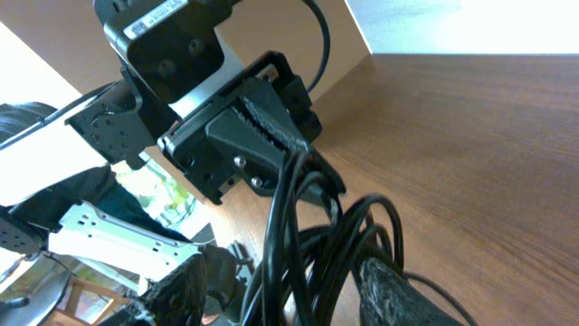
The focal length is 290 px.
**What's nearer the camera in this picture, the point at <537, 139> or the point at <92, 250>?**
point at <92, 250>

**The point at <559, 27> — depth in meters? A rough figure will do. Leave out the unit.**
0.55

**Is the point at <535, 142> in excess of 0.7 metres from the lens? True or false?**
False

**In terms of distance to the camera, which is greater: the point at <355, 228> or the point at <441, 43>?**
point at <441, 43>

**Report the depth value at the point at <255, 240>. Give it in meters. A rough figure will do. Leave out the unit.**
0.70

